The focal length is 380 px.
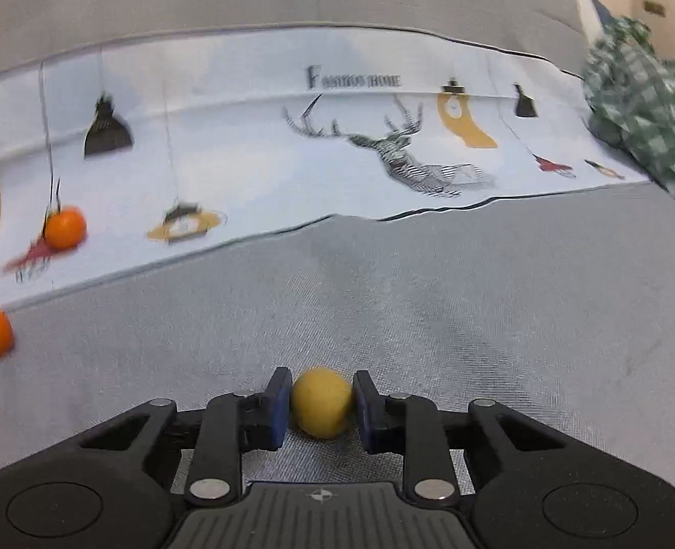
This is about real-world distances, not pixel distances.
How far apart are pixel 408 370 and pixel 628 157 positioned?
2.481 ft

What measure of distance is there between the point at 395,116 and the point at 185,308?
0.379m

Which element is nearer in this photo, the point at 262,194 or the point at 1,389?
the point at 1,389

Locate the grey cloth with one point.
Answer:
[89, 347]

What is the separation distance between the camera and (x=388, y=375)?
167mm

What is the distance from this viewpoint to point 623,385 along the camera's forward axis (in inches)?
6.09

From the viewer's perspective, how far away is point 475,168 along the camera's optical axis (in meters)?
0.411

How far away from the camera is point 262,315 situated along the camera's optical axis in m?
0.199

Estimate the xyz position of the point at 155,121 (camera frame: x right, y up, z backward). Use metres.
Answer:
(-0.195, 0.168, -0.357)

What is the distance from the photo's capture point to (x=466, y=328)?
0.193 metres

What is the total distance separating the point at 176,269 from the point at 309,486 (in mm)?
205

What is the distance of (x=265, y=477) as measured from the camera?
125mm

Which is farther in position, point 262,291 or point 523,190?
point 523,190

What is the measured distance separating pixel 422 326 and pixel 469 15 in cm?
54.2

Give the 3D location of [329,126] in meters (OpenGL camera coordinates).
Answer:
(-0.009, 0.175, -0.429)

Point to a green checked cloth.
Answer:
[669, 126]

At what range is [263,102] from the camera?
1.318 feet

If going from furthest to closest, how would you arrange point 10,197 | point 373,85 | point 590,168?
point 590,168
point 373,85
point 10,197

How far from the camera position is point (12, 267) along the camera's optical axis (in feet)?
0.769

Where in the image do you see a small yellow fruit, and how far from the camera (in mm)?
(321, 401), 126 mm
